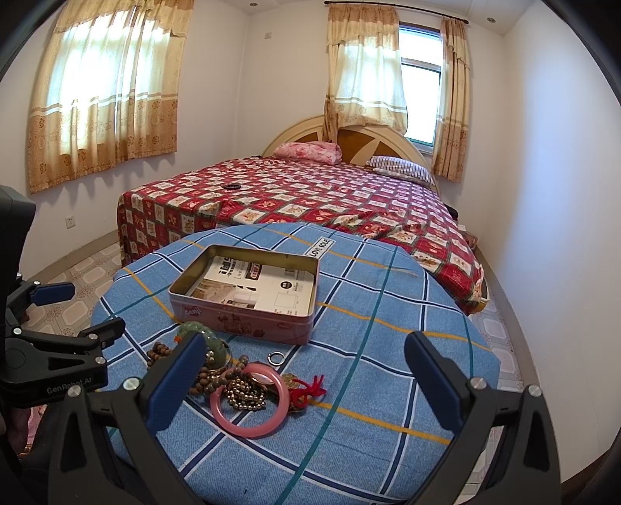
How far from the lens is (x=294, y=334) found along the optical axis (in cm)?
28.3

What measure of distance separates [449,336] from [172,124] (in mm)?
2500

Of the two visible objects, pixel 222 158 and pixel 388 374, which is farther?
pixel 222 158

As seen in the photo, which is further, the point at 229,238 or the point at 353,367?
the point at 229,238

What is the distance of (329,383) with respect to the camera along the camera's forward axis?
24.0cm

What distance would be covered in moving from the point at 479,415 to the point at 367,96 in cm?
259.8

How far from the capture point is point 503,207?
1.60 m

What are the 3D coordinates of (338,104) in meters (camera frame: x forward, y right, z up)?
(2.013, 0.362, 1.645)

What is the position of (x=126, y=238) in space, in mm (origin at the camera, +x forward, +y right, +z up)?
(1094, -1025, 154)

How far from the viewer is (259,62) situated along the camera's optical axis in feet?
6.85

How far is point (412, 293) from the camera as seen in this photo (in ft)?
1.28

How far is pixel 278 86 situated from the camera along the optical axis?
2.16 metres

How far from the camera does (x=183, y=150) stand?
202.7 cm

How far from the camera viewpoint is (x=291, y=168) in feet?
5.20

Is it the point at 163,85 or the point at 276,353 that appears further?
the point at 163,85

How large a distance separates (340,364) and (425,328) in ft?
0.48

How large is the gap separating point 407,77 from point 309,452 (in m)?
2.80
